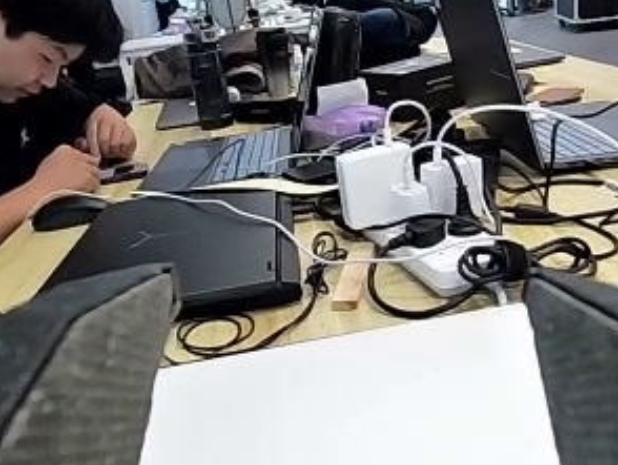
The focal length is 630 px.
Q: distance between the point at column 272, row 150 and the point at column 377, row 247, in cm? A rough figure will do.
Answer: 47 cm
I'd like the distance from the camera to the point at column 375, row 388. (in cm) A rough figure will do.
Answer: 44 cm
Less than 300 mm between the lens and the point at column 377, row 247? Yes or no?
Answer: no
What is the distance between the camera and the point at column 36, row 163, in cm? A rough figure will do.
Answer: 107 cm
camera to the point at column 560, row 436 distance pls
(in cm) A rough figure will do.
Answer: 9 cm
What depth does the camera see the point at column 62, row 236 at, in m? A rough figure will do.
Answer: 0.89 m
